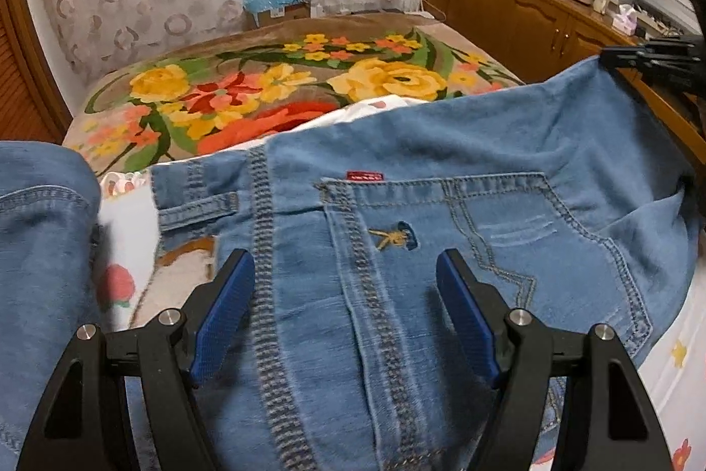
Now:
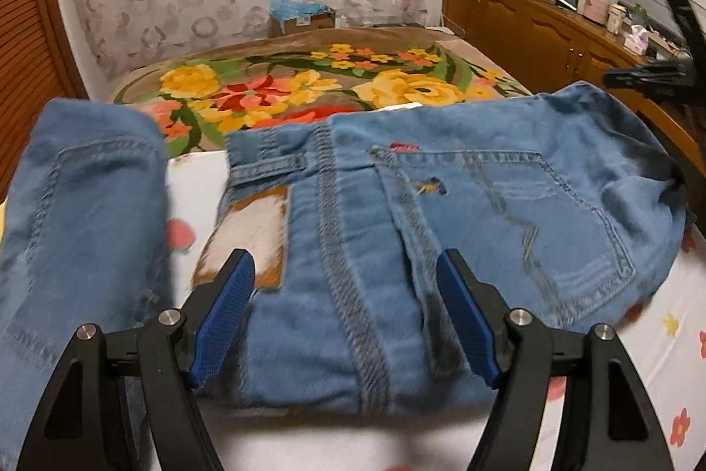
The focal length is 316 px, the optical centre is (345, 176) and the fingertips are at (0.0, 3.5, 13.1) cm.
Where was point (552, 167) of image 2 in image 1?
[552, 187]
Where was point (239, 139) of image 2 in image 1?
[164, 175]
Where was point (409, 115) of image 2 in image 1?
[372, 127]
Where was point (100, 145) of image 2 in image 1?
[24, 194]
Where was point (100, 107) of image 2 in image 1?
[24, 148]
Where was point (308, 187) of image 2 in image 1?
[239, 239]
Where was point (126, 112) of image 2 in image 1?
[51, 152]
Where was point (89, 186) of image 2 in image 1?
[17, 242]
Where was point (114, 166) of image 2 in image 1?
[38, 217]
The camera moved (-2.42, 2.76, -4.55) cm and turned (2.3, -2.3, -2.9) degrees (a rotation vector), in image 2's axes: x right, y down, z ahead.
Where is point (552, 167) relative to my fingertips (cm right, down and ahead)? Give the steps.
Match in image 1: (552, 187)
Lens distortion: too large to triangulate
Depth ≈ 21.3 cm
Right of the camera ≈ 16.6 cm
Down from the camera ≈ -0.7 cm
Offset = (right, down, depth) - fingertips = (16.6, -0.7, 21.3) - (0.0, 3.5, 13.1) = (16.6, -4.2, 8.2) cm
If I closed now, would that point be between the fingertips? no
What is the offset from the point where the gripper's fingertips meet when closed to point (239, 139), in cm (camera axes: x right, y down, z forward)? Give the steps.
Match in image 1: (164, 175)
Lens distortion: too large to triangulate
Depth ≈ 21.9 cm
Right of the camera ≈ -7.7 cm
Down from the camera ≈ -2.7 cm
Offset = (right, down, depth) - fingertips = (-7.7, -2.7, 21.9) - (0.0, 3.5, 13.1) = (-7.7, -6.2, 8.8) cm
If I closed now, would that point be between the fingertips? no
